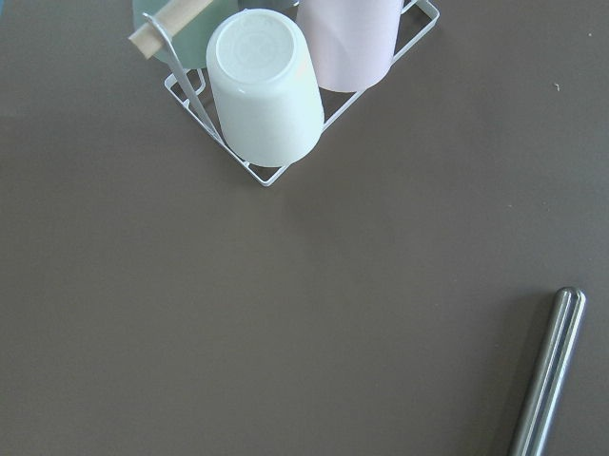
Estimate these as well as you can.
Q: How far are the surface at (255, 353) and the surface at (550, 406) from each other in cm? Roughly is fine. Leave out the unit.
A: 25
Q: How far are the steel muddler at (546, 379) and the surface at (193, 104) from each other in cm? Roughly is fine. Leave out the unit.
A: 36
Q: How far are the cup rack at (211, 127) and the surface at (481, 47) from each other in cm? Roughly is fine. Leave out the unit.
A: 27
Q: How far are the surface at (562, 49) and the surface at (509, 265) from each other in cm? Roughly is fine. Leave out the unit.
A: 21
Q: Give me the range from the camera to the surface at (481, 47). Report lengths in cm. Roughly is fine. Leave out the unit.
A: 42
